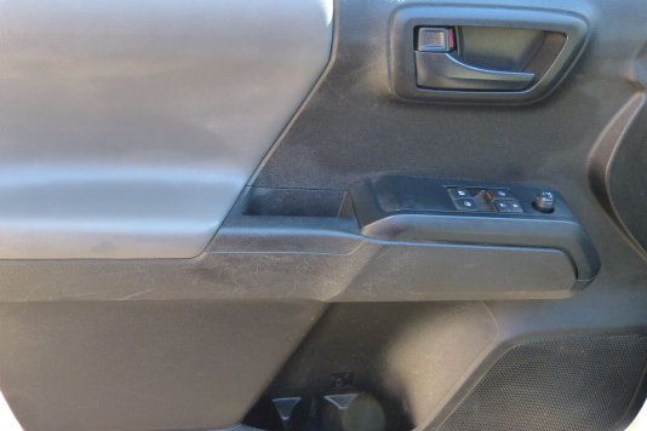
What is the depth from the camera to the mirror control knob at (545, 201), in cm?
57.8
